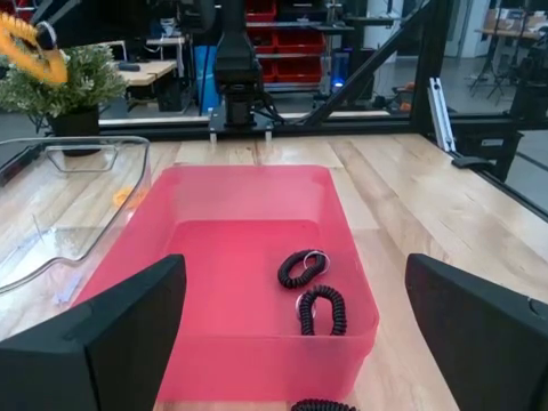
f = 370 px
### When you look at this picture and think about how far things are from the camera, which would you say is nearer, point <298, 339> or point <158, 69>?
point <298, 339>

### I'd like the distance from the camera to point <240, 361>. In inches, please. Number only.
9

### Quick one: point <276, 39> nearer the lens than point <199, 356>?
No.

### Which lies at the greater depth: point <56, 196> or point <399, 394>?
point <56, 196>

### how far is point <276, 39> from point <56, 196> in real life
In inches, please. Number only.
165

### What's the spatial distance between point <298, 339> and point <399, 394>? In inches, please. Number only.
4

